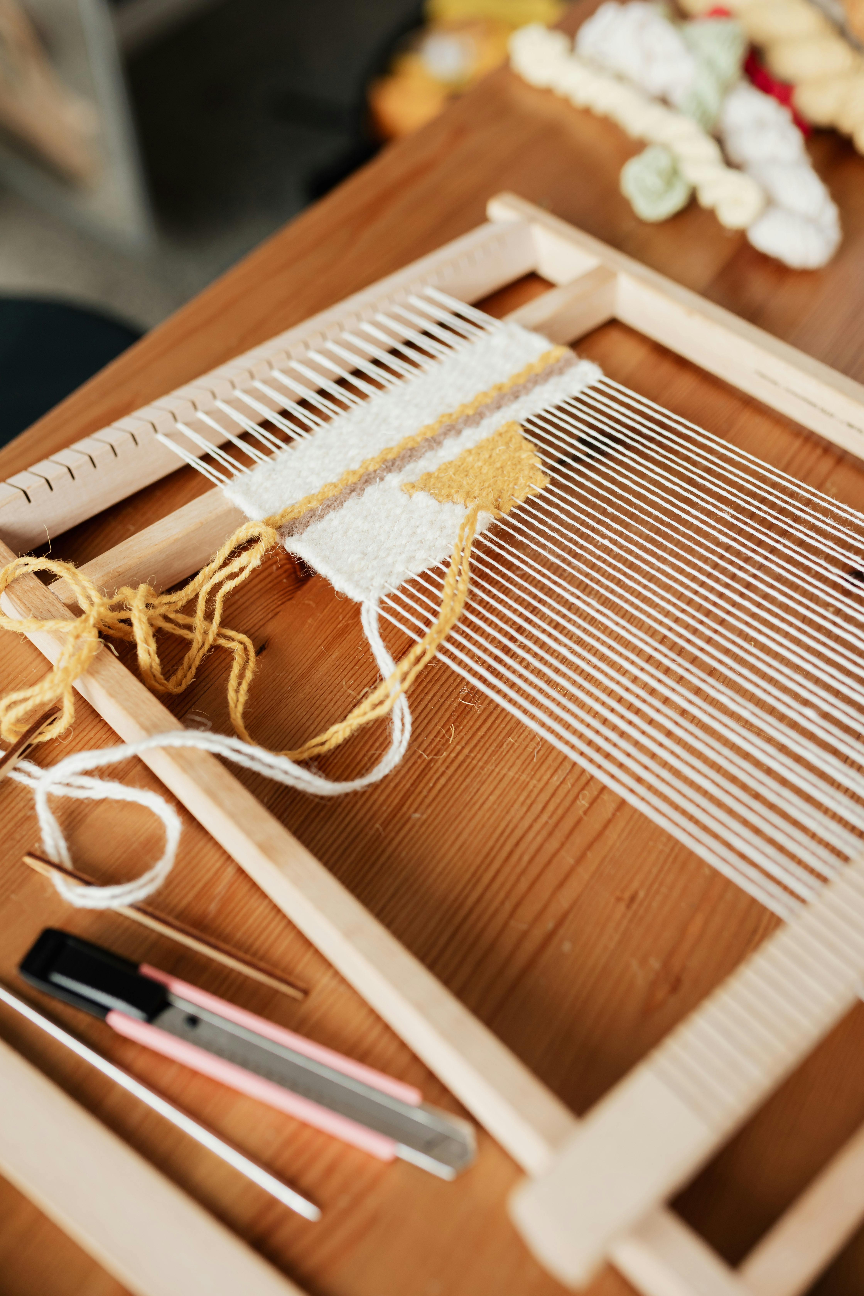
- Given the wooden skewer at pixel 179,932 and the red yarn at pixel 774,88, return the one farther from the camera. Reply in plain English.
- The red yarn sits farther back.
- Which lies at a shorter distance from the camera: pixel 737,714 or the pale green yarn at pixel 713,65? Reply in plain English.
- Pixel 737,714 is nearer the lens.
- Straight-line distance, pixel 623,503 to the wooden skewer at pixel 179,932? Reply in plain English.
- Straight line: 24.0 centimeters.
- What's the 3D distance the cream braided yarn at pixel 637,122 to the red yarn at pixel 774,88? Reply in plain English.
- Estimated: 7.4 centimeters.
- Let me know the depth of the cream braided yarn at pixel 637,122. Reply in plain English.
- Looks like 69.1 centimeters.
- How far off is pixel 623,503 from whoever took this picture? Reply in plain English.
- It's roughly 54.4 centimeters from the lens.
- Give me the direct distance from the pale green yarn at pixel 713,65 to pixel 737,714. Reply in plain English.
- Just about 35.7 centimeters.
